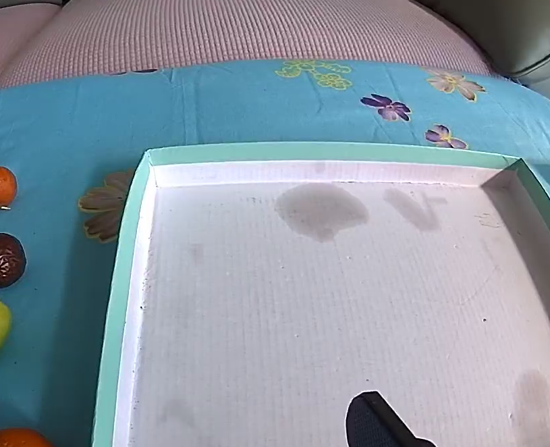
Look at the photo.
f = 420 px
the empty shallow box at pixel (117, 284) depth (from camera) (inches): 7
